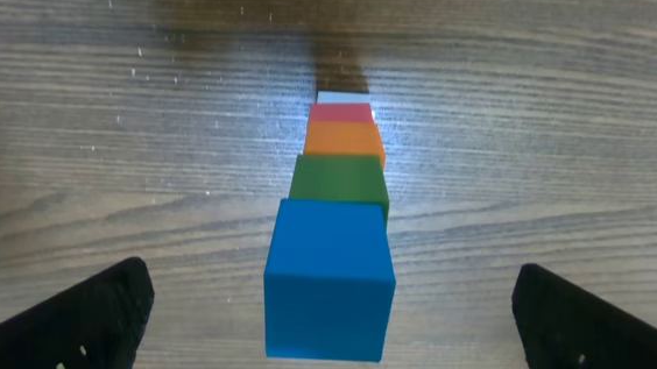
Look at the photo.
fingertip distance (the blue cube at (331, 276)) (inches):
0.6
